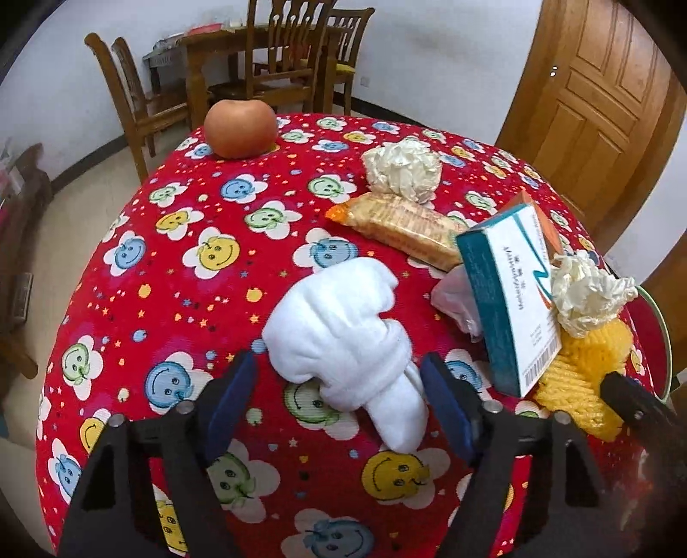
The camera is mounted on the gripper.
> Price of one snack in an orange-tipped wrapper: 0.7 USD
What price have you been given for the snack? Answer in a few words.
0.7 USD
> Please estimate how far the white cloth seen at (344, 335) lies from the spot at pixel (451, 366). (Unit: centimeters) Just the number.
7.1
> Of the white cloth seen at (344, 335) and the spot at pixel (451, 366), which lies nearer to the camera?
white cloth seen at (344, 335)
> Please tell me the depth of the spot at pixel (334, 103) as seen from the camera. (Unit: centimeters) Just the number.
190.4
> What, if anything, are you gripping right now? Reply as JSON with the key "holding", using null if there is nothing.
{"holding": null}
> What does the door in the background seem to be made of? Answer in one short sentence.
The door seems to be made of wood.
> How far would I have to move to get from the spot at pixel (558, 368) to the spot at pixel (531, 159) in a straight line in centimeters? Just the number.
185.0
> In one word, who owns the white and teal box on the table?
Unknown
